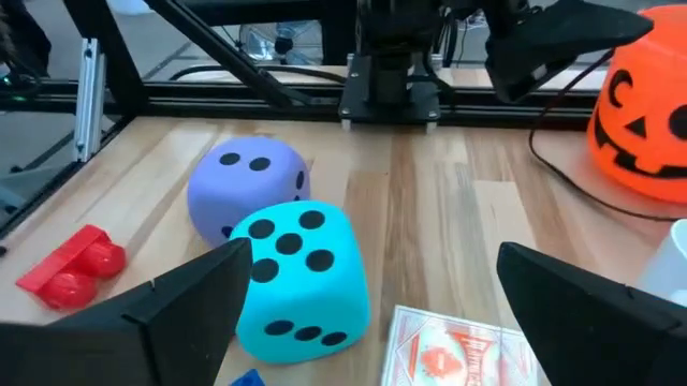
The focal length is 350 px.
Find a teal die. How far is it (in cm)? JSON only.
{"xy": [304, 320], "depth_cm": 20.3}
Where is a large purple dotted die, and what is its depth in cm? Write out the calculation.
Location: (249, 177)
Edges: (189, 211), (298, 153)
Apparent size = sqrt((298 - 189)^2 + (211 - 153)^2) = 123 px
Real size ≈ 9.8 cm
Distance from the camera = focal length * real size / apparent size = 350 * 9.8 / 123 = 27.9 cm
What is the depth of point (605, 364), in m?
0.068
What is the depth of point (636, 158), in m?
0.317
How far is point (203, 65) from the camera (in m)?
0.590
